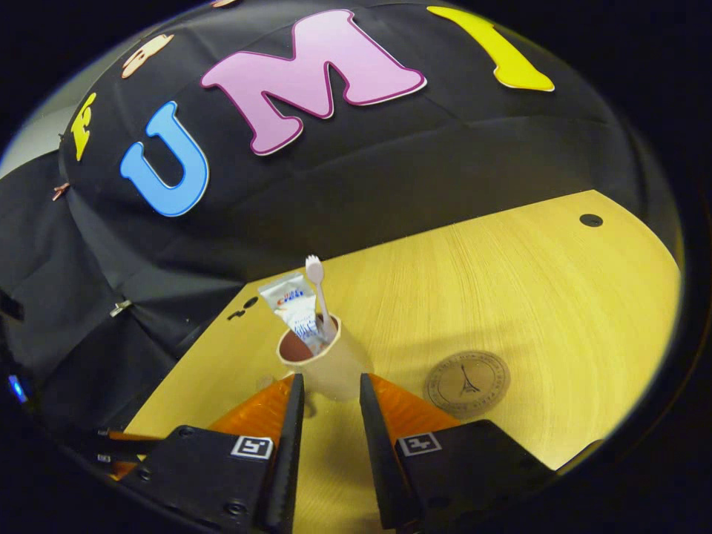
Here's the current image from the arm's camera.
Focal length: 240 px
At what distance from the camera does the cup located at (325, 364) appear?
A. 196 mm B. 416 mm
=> A.
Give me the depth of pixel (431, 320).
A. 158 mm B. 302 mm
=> B.
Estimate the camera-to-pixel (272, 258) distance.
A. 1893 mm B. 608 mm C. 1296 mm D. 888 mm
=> B.
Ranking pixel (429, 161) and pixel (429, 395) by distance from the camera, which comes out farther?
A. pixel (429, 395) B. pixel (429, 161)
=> B.
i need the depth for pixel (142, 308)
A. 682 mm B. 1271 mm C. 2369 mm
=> A.
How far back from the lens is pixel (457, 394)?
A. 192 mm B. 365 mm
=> A.
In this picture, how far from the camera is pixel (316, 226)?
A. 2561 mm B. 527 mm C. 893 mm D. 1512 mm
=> B.
